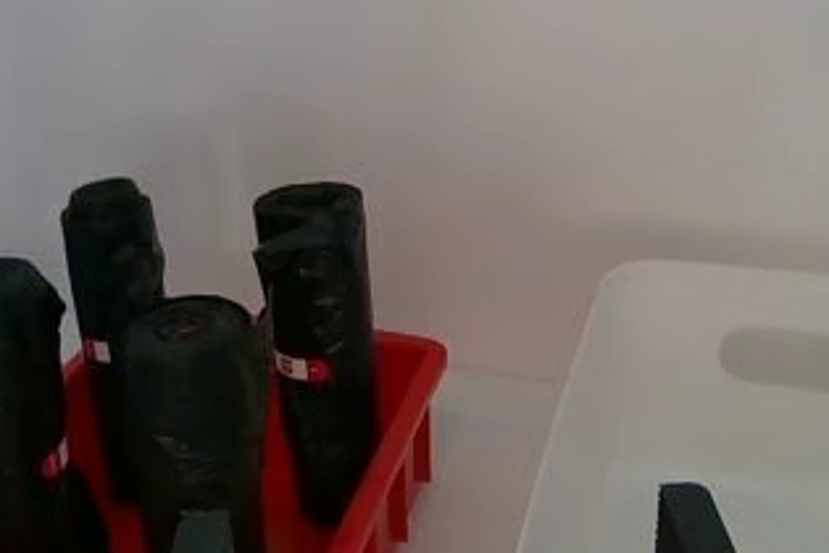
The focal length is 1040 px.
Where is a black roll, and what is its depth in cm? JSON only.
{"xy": [311, 230], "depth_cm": 42.9}
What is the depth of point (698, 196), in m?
0.551
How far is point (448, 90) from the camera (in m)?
0.570
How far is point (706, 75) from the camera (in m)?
0.526
